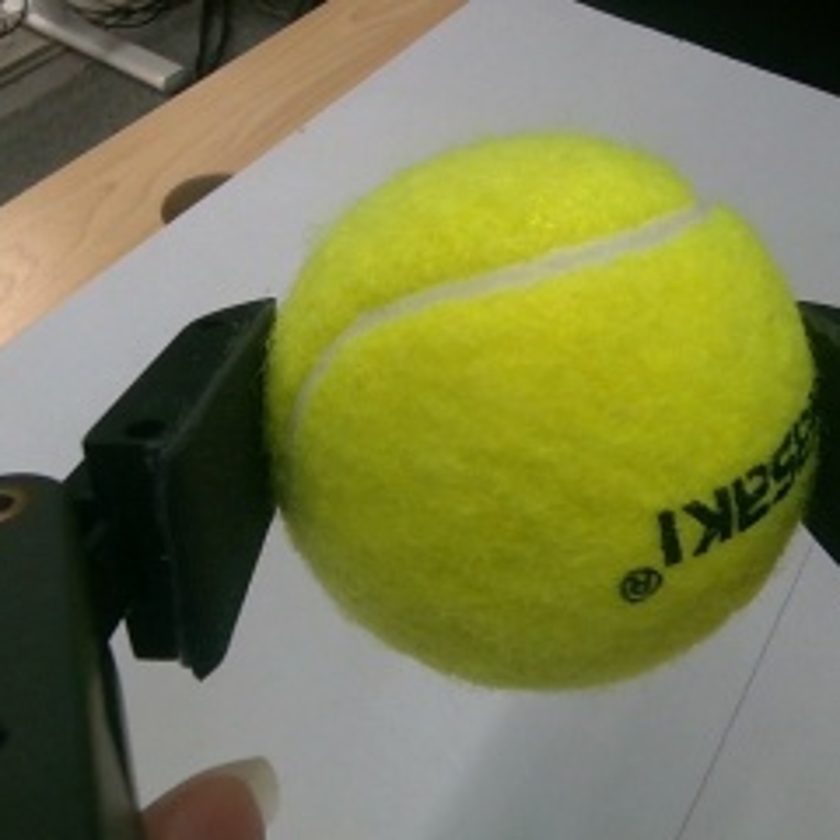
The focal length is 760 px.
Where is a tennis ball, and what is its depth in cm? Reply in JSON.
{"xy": [540, 428], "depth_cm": 7.8}
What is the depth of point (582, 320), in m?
0.078
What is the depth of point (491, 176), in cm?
8.5
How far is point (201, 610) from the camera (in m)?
0.082
